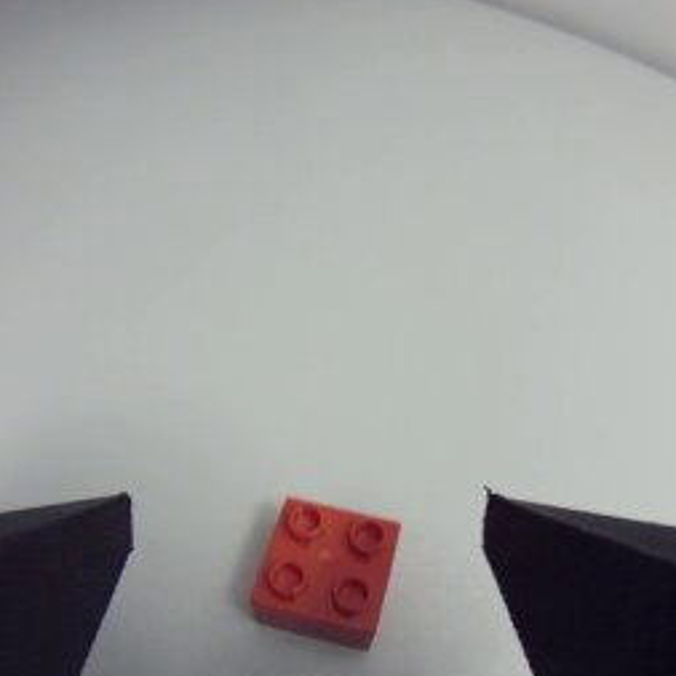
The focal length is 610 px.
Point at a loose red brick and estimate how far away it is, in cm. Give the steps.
Location: (327, 567)
Opposite edges: (262, 556), (386, 587)
Apparent size = √((386 - 262)² + (587 - 556)²) = 128 px
True size ≈ 3.2 cm
Distance = focal length · true size / apparent size = 610 · 3.2 / 128 = 15.2 cm
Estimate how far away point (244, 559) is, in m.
0.165
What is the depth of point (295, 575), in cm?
14.4
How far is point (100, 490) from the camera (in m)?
0.179
